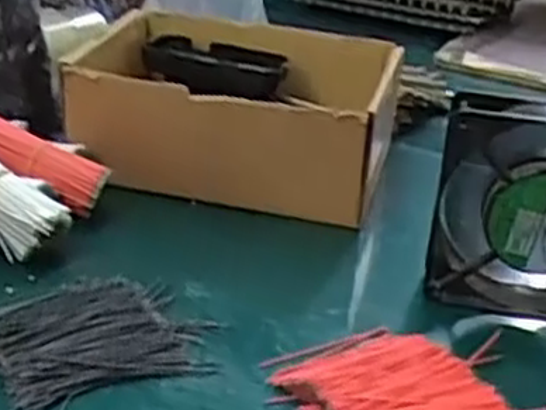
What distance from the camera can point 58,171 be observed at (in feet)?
2.131

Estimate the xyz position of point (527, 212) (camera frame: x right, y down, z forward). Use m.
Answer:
(0.141, 0.004, 0.543)

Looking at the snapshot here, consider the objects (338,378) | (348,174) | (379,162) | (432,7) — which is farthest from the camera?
(432,7)

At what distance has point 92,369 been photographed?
0.482m

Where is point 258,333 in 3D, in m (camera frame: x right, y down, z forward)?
(-0.008, 0.071, 0.537)

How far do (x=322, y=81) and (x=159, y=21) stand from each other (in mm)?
156

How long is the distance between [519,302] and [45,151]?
322mm

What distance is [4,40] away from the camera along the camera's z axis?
0.718 meters

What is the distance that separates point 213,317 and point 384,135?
12.13 inches

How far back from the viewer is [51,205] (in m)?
0.599

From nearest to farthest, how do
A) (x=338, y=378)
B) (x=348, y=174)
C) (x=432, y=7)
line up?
1. (x=338, y=378)
2. (x=348, y=174)
3. (x=432, y=7)

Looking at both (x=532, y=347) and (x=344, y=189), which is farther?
(x=344, y=189)

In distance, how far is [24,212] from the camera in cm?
58.4

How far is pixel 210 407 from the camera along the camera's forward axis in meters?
0.473

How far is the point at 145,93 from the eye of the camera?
66.9cm

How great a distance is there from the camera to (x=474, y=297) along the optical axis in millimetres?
580

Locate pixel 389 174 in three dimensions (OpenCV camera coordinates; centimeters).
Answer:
(9.3, -2.5, 78.5)

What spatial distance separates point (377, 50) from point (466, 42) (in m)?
0.460

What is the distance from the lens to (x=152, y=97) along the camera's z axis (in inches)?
26.33

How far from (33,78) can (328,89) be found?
23.7cm

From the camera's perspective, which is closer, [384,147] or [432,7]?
[384,147]

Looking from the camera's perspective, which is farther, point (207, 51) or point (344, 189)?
point (207, 51)

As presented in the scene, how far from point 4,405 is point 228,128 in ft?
0.889
